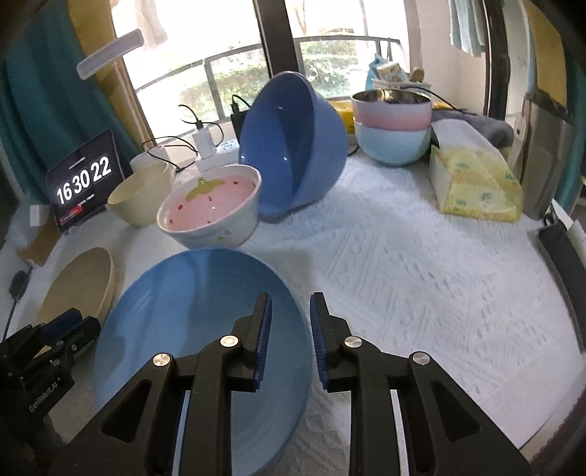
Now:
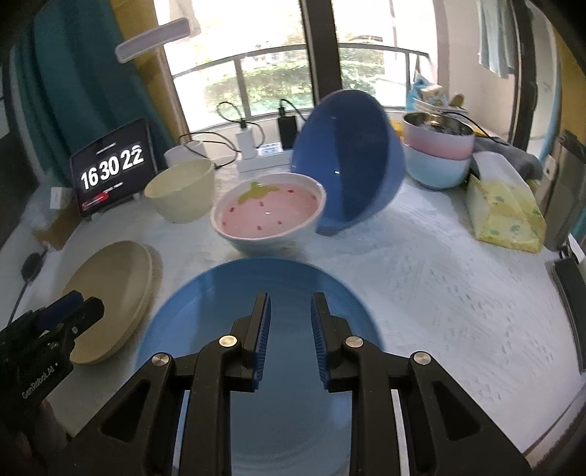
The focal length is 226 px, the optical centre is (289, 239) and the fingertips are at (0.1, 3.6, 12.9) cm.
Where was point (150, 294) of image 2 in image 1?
[113, 294]
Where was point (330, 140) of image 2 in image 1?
[275, 128]
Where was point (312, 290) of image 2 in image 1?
[251, 278]
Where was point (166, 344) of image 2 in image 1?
[123, 337]
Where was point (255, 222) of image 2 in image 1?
[204, 217]
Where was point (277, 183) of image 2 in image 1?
[223, 177]
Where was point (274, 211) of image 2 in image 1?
[220, 204]
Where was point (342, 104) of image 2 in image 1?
[280, 90]
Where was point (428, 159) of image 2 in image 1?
[382, 134]
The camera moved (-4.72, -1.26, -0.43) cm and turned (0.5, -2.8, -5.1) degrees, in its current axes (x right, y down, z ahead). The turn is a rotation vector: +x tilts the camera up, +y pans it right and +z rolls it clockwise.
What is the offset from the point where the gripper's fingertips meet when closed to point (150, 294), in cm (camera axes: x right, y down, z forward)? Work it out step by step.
Same point in image 1: (113, 294)
Lens distortion: too large to triangulate
Depth by eye ≈ 22.5 cm
Right of the camera ≈ -16.4 cm
Down from the camera ≈ 6.5 cm
Offset = (right, down, depth) - fingertips = (-16.4, 6.5, 22.5) - (0.1, 3.6, 12.9) = (-16.5, 2.9, 9.6) cm
Is that point where the fingertips would close? no
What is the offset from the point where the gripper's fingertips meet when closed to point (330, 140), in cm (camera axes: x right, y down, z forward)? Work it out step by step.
Same point in image 1: (275, 128)
Lens distortion: too large to triangulate
Depth by eye ≈ 29.2 cm
Right of the camera ≈ 5.8 cm
Down from the camera ≈ -13.8 cm
Offset = (right, down, depth) - fingertips = (5.8, -13.8, 29.2) - (0.1, 3.6, 12.9) = (5.7, -17.4, 16.3) cm
Is that point where the fingertips would close? no
